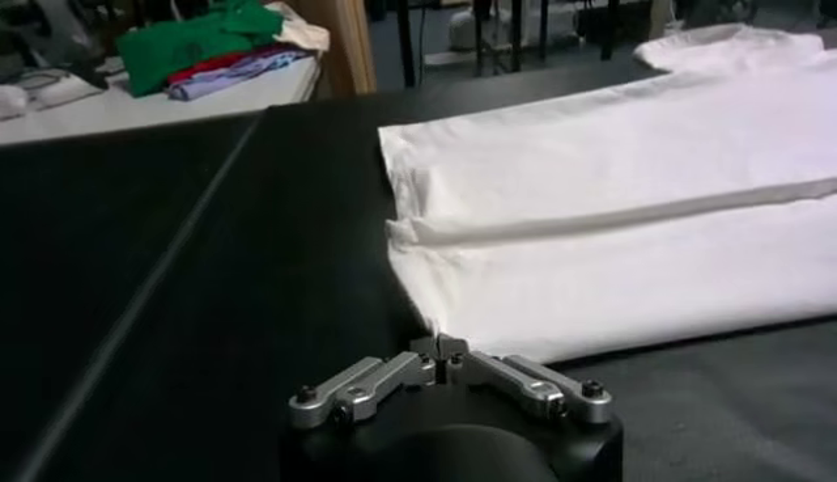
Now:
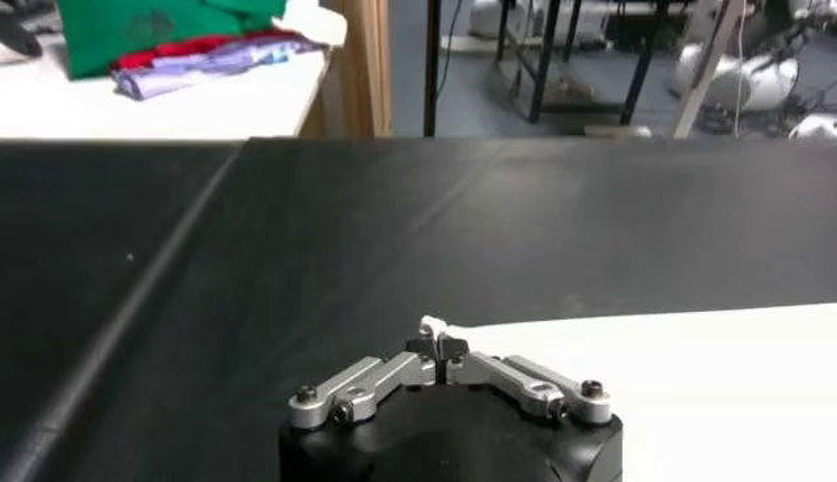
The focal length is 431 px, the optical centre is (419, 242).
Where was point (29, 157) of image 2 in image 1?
[127, 137]
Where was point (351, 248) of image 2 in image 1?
[341, 146]
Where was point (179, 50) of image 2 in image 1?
[210, 66]
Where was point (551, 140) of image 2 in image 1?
[475, 80]
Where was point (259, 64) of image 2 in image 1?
[267, 70]
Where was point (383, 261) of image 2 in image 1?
[361, 148]
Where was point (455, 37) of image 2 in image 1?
[438, 53]
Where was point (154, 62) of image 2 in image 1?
[194, 75]
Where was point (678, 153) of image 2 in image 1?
[562, 74]
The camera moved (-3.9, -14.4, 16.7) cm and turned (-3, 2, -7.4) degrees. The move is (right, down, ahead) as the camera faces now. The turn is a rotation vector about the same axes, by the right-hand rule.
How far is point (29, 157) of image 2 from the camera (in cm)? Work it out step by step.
Match in image 1: (127, 137)
Lens distortion: small
With the camera's turn undone = (127, 137) rotated by (3, -2, 7.4) degrees = (118, 70)
Disparity in x = 118 - 29 = 89 px
Pixels from centre = 118 - 419 = -301 px
Depth = (focal length * move right - pixels from centre * move ahead) / disparity = (431 * (-3.9) - (-301) * 16.7) / 89 = (-1680.9 - (-5026.7)) / 89 = 3345.8 / 89 = 37.6 cm
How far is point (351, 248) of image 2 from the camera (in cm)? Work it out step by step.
Match in image 1: (341, 146)
Lens distortion: small
With the camera's turn undone = (341, 146) rotated by (3, -2, 7.4) degrees = (339, 111)
Disparity in y = 111 - 248 = -137 px
Pixels from centre = 111 - 242 = -131 px
Depth = (focal length * move down - pixels from centre * move ahead) / disparity = (431 * (-14.4) - (-131) * 16.7) / (-137) = (-6206.4 - (-2187.7)) / (-137) = -4018.7 / (-137) = 29.3 cm
